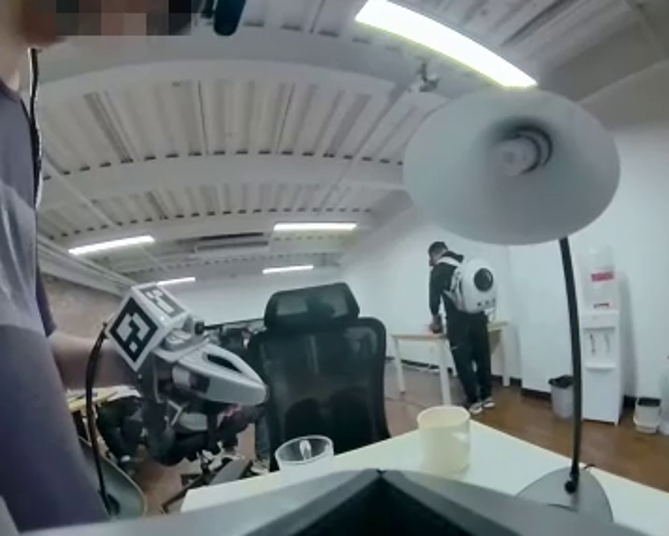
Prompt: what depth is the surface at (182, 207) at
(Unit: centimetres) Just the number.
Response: 412.0

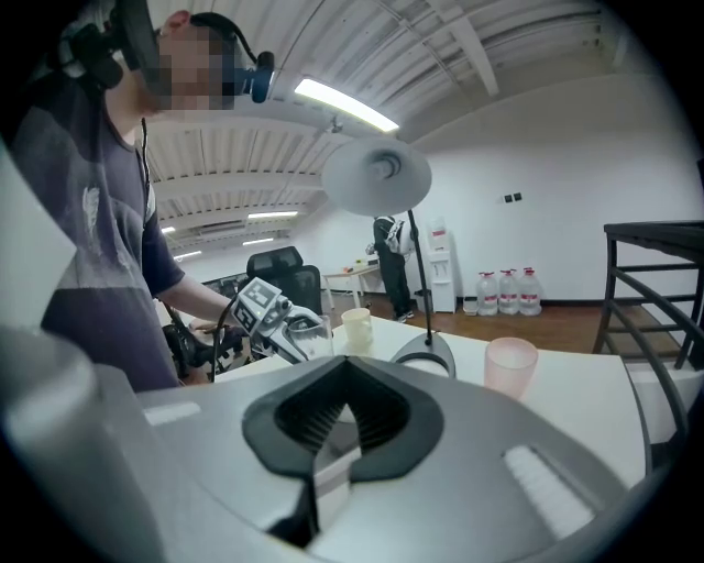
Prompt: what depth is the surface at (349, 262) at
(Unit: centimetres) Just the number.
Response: 393.2

